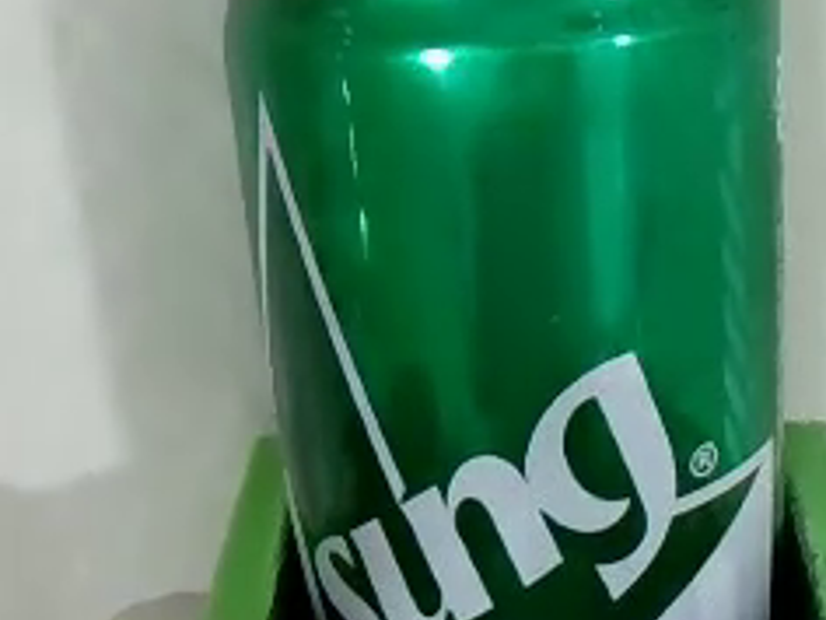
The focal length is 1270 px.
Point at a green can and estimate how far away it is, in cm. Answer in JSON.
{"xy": [502, 278], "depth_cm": 9.8}
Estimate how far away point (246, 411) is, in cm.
15.0
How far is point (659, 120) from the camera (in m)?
0.10
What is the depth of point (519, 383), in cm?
10.0
